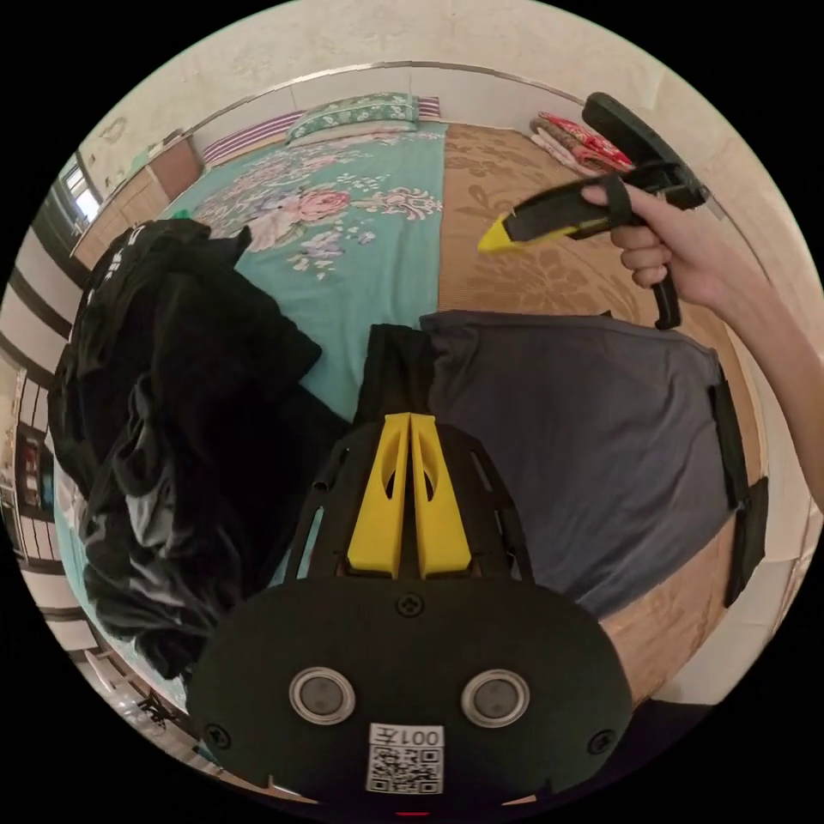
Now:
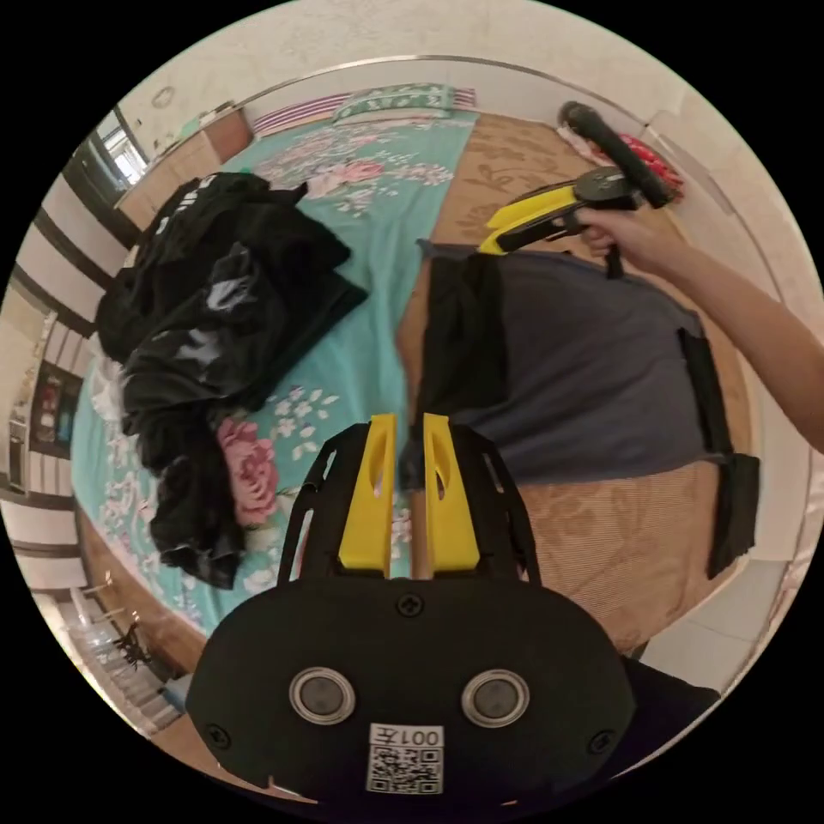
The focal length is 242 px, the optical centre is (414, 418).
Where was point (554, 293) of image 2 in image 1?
[602, 388]
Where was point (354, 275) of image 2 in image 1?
[332, 395]
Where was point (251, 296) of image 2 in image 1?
[184, 531]
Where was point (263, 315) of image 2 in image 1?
[214, 544]
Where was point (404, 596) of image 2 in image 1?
on the gripper
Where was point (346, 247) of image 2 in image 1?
[312, 345]
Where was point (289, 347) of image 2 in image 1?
[268, 554]
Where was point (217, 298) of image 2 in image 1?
[138, 528]
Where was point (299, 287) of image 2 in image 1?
[253, 464]
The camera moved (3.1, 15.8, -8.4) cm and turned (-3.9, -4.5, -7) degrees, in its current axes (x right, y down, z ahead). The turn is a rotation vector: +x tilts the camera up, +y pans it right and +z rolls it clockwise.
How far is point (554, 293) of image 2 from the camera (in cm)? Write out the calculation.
In image 1: (602, 388)
Lens distortion: too large to triangulate
Estimated depth ≈ 28.9 cm
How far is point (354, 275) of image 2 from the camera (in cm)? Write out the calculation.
In image 1: (332, 395)
Lens distortion: too large to triangulate
Estimated depth ≈ 30.1 cm
